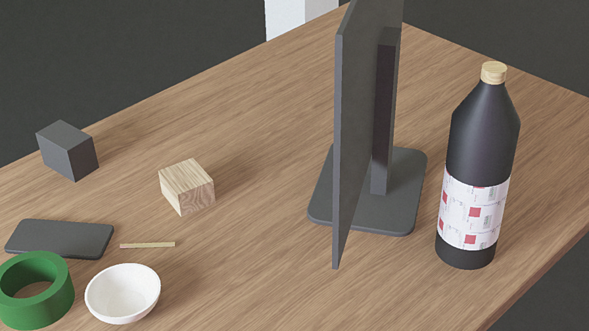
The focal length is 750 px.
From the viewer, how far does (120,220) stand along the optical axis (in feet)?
3.851

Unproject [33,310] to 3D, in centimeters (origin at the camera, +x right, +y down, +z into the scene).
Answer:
(-34.4, 19.1, 98.3)

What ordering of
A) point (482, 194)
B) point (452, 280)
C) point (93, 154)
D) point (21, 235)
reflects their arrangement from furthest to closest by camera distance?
point (93, 154), point (21, 235), point (452, 280), point (482, 194)

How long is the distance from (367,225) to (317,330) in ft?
0.690

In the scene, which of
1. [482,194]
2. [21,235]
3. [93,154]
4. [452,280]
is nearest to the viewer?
[482,194]

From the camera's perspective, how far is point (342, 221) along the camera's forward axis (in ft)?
3.111

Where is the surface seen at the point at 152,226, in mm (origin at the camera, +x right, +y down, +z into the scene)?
(-221, 96, 1161)

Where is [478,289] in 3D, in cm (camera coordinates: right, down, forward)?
(25.8, 17.4, 104.5)

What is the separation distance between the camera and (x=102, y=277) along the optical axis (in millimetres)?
1040

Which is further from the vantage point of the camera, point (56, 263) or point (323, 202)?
point (323, 202)

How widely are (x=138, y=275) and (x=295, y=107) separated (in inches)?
19.83

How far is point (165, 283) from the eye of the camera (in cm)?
106.6

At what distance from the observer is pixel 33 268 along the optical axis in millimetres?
1057

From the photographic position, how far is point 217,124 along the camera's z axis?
1.379m

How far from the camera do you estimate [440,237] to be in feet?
3.533

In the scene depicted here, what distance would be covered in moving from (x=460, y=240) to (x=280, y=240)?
269 mm

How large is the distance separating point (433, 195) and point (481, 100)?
0.308m

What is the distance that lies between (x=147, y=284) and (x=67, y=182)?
12.01 inches

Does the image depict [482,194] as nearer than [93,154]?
Yes

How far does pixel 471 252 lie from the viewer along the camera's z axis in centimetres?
105.2

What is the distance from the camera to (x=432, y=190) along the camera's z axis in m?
1.216

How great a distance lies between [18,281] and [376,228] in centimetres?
52.6

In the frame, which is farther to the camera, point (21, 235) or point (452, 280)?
point (21, 235)
